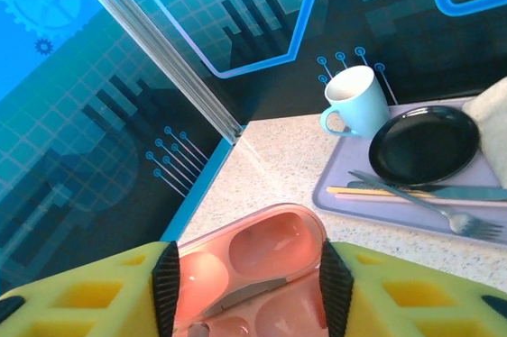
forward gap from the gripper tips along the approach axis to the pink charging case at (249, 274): 0.6 cm
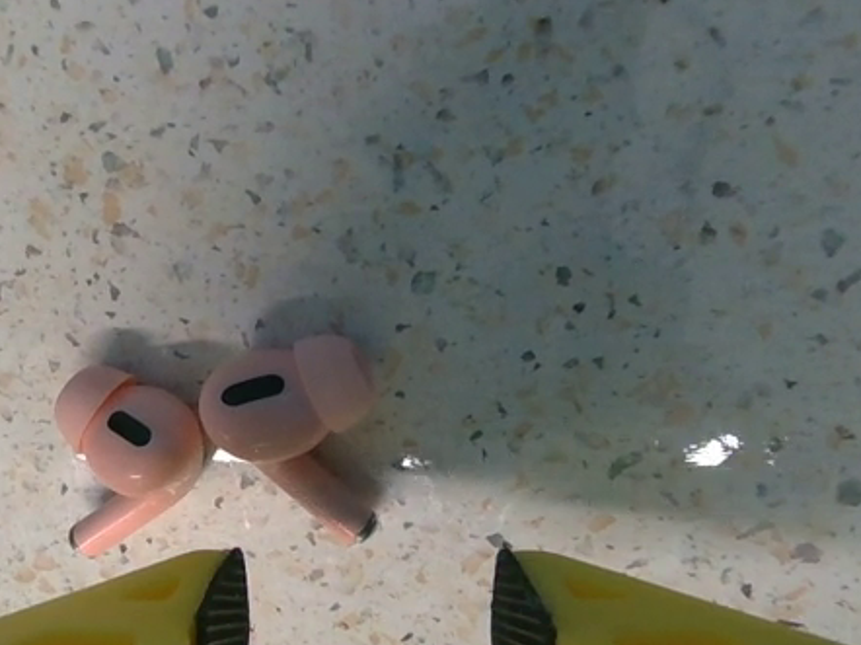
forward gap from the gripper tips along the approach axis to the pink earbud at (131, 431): 1.6 cm
